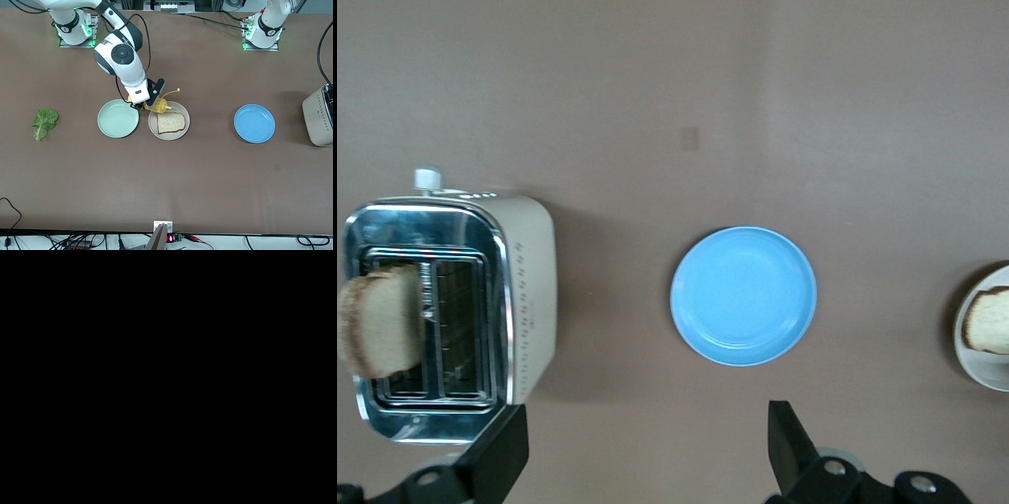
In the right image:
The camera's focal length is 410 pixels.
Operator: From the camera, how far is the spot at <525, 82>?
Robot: about 20.2 in
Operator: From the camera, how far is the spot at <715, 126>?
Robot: about 20.9 in
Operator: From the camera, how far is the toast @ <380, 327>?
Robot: about 14.0 in
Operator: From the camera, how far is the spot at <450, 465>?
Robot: about 4.5 in
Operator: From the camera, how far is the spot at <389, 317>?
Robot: about 14.4 in
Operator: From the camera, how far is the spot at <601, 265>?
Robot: about 22.1 in
